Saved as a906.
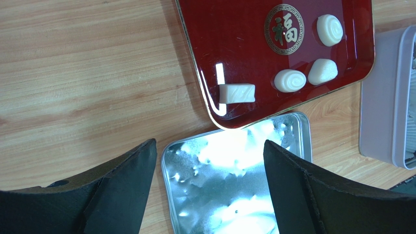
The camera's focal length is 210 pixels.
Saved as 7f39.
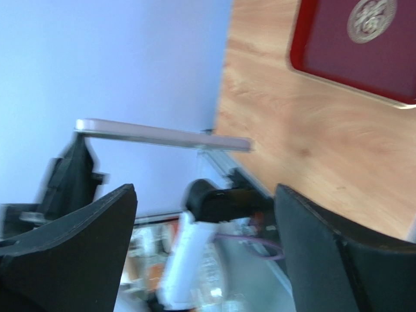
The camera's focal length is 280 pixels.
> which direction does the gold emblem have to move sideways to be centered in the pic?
left
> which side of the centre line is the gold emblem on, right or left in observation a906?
right
